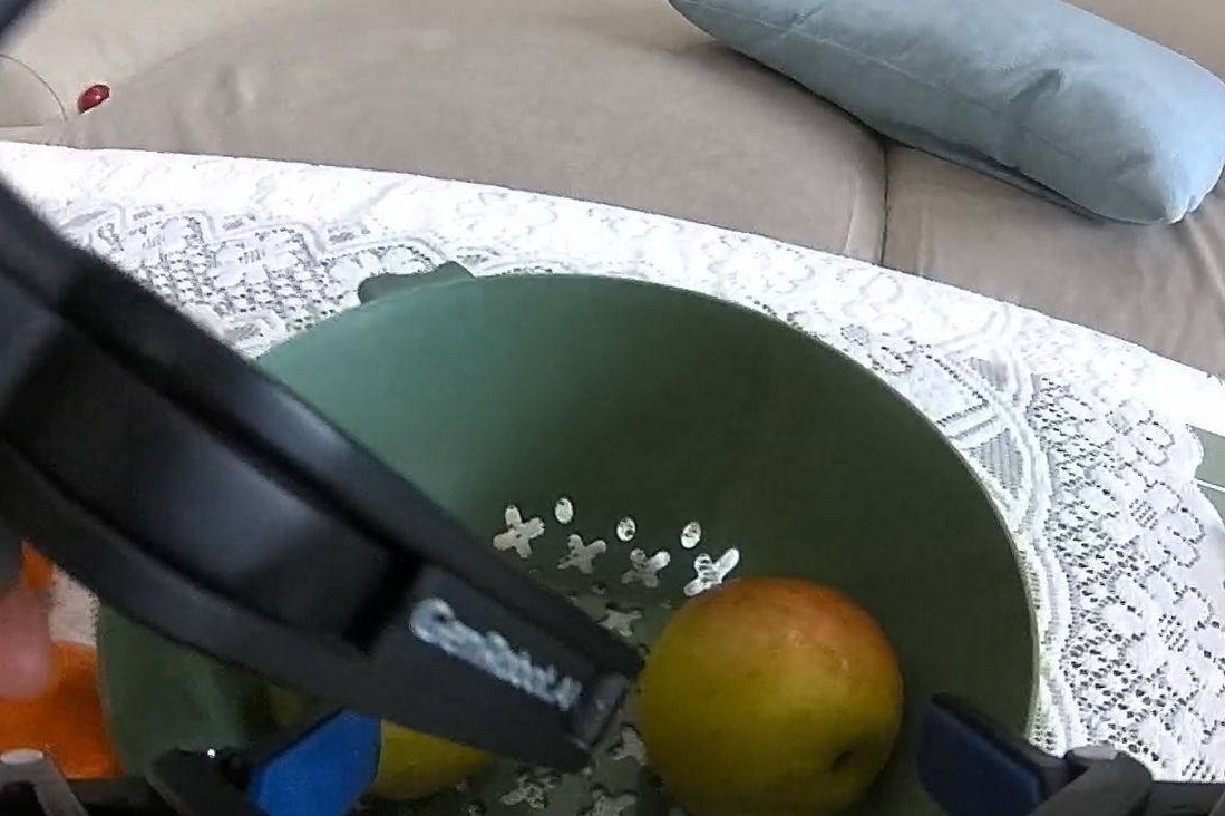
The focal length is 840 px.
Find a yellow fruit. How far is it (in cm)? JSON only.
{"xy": [771, 688], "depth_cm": 17.2}
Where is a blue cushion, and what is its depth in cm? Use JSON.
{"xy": [1000, 79], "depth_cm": 49.1}
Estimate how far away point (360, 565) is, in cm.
6.9
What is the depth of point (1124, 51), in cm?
49.9
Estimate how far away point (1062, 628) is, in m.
0.265
